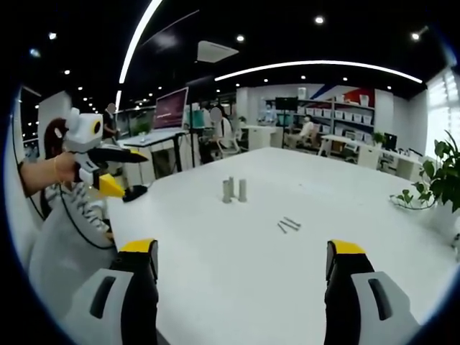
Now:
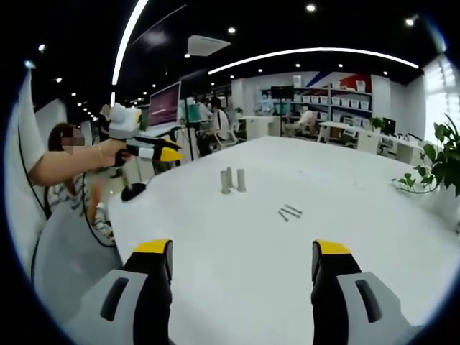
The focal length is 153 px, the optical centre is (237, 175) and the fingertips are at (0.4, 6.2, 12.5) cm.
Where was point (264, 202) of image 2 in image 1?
[264, 213]
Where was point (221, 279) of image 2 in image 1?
[218, 285]
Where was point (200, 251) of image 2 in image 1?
[198, 257]
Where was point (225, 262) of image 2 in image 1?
[223, 270]
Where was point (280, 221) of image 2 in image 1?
[279, 233]
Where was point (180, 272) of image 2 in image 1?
[177, 277]
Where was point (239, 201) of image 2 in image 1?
[240, 211]
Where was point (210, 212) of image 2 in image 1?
[211, 220]
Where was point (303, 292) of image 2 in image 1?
[302, 300]
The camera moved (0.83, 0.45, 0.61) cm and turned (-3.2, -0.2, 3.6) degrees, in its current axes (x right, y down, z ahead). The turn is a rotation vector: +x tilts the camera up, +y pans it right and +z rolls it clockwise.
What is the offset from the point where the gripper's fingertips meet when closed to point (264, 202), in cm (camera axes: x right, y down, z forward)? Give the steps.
Same point in image 1: (264, 213)
Lens distortion: small
Without the rotation = (264, 213) rotated by (3.2, 0.2, -3.6) degrees = (266, 202)
Disparity in x = 266 − 264 = 2 px, too small to triangulate
Estimated depth ≈ 38.0 cm
Right of the camera ≈ 7.0 cm
Down from the camera ≈ 6.8 cm
From the fingertips = (right, down, depth) − fingertips = (7.0, 6.8, 38.0) − (0.4, 6.2, 12.5) = (6.6, 0.6, 25.5) cm
Between the fingers? no
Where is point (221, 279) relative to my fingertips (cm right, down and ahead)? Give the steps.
Same point in image 1: (218, 285)
Lens distortion: too large to triangulate
Estimated depth ≈ 19.4 cm
Right of the camera ≈ -2.5 cm
Down from the camera ≈ 15.9 cm
From the fingertips = (right, down, depth) − fingertips = (-2.5, 15.9, 19.4) − (0.4, 6.2, 12.5) = (-2.9, 9.7, 6.9) cm
Between the fingers? no
